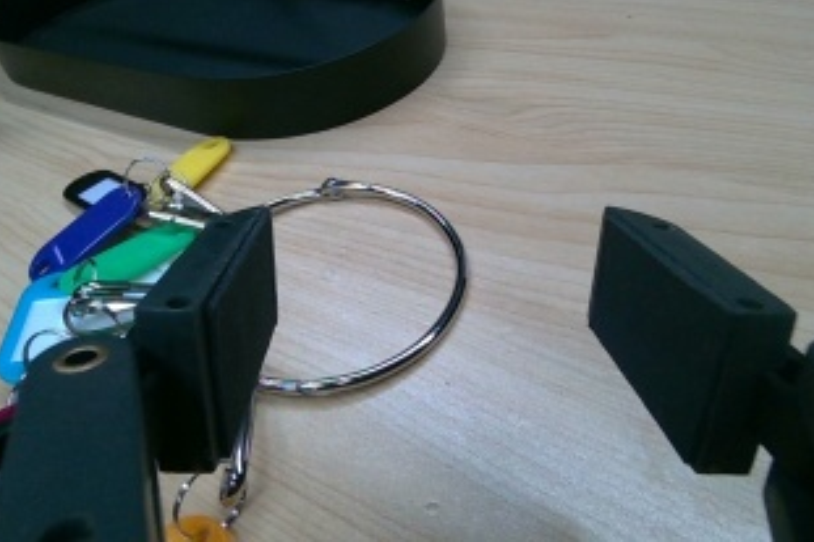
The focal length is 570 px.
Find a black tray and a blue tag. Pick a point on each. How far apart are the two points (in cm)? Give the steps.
Black tray: pixel (229, 37), depth ≈ 32.7 cm
Blue tag: pixel (106, 218), depth ≈ 20.2 cm
Gap across the image ≈ 10.6 cm
Depth gap = 32.7 - 20.2 = 12.5 cm
Total distance = √(gap across the image² + depth gap²) = √(10.6² + 12.5²) = 16.4 cm
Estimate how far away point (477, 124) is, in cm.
23.4
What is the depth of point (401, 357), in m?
0.15
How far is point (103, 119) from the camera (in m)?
0.28
